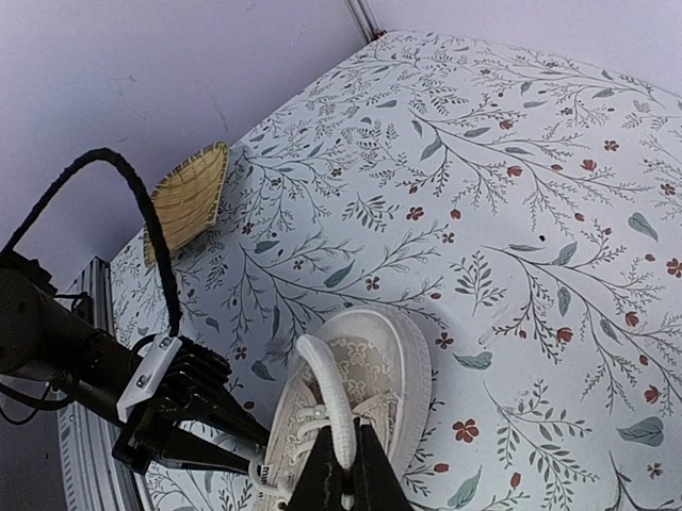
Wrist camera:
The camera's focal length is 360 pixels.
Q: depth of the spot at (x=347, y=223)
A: 363 millimetres
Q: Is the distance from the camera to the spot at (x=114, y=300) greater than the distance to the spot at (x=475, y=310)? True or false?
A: true
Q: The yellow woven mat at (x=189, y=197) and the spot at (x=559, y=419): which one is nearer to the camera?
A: the spot at (x=559, y=419)
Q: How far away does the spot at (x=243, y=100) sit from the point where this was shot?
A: 633 millimetres
